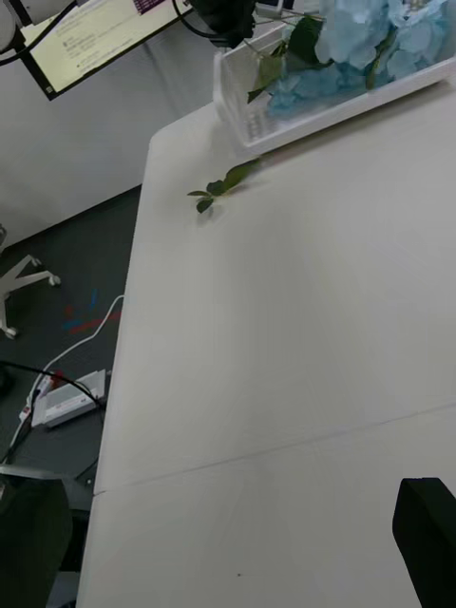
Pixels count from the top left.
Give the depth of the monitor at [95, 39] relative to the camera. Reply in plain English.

Along the camera's viewing axis, the monitor at [95, 39] is 1.573 m out.

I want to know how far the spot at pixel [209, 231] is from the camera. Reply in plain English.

The spot at pixel [209, 231] sits 0.570 m from the camera.

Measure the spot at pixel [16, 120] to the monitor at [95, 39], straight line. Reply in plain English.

The 3D distance between the spot at pixel [16, 120] and the monitor at [95, 39] comes to 0.828 m.

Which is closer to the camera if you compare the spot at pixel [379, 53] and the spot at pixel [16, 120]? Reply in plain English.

In this photo, of the spot at pixel [379, 53] and the spot at pixel [16, 120], the one closer to the camera is the spot at pixel [379, 53].

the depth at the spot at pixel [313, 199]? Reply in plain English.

The range from the camera to the spot at pixel [313, 199] is 0.512 m.

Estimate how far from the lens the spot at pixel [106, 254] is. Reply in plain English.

The camera sees the spot at pixel [106, 254] at a depth of 2.129 m.

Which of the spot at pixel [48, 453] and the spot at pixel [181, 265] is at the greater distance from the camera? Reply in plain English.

Ranking the spot at pixel [48, 453] and the spot at pixel [181, 265] by depth, the farther comes out as the spot at pixel [48, 453].

